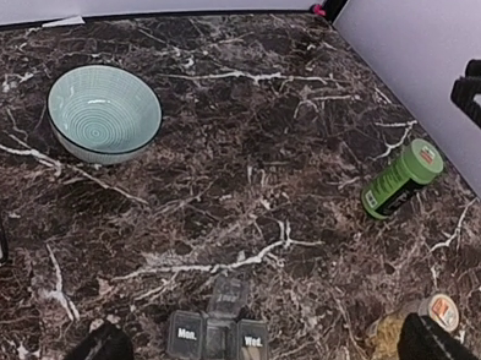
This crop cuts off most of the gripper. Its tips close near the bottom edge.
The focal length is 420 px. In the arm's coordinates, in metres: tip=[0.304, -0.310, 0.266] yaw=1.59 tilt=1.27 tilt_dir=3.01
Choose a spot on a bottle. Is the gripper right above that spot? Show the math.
Bottle: at (416, 168)
Going straight down, the gripper lands: below the picture
Error right in the picture ~ 0.258 m
Error up in the picture ~ 0.259 m
Picture right, in the arm's axes = (cos(yaw), sin(yaw)) = (cos(1.59), sin(1.59)) = (-0.019, 1.000)
Picture up, in the arm's axes = (-sin(yaw), cos(yaw)) = (-1.000, -0.019)
Move = error right * picture right + error up * picture up = 0.258 * (-0.019, 1.000) + 0.259 * (-1.000, -0.019) = (-0.264, 0.253) m
Goal = tip + move = (0.304, -0.310) + (-0.264, 0.253) = (0.040, -0.057) m
Length of the move = sqrt((-0.264)**2 + 0.253**2) = 0.366 m
Lined up (within 0.02 m)? 0.366 >= 0.02, so no
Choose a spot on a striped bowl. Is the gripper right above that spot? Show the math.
Striped bowl: at (103, 110)
Going straight down, the gripper lands: below the picture
Error right in the picture ~ -0.079 m
Error up in the picture ~ 0.276 m
Picture right, in the arm's axes = (cos(yaw), sin(yaw)) = (cos(1.59), sin(1.59)) = (-0.019, 1.000)
Picture up, in the arm's axes = (-sin(yaw), cos(yaw)) = (-1.000, -0.019)
Move = error right * picture right + error up * picture up = -0.079 * (-0.019, 1.000) + 0.276 * (-1.000, -0.019) = (-0.274, -0.084) m
Goal = tip + move = (0.304, -0.310) + (-0.274, -0.084) = (0.030, -0.394) m
Length of the move = sqrt((-0.274)**2 + (-0.084)**2) = 0.287 m
Lined up (within 0.02 m)? 0.287 >= 0.02, so no
